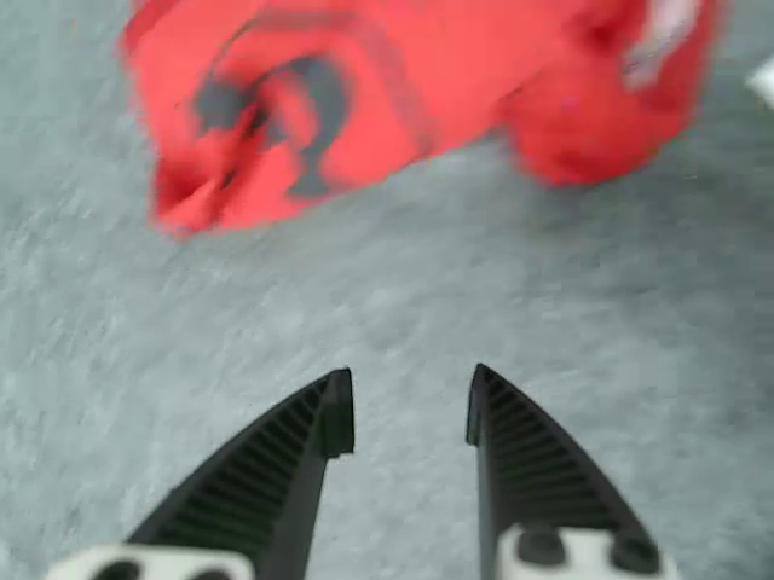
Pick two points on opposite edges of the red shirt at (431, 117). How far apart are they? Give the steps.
Physical size ≈ 21.8 cm
Opposite edges: (139, 117), (688, 117)
Size in the image = 688 − 139 = 549 px
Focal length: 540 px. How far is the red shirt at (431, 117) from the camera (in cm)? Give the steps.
Depth = focal length × physical size ÷ size in the image = 540 × 21.8 ÷ 549 = 21.4 cm
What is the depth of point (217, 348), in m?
0.273
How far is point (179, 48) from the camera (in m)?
0.204
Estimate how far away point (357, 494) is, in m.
0.262
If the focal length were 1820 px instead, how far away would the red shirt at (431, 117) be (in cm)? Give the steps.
Depth = focal length × physical size ÷ size in the image = 1820 × 21.8 ÷ 549 = 72.3 cm
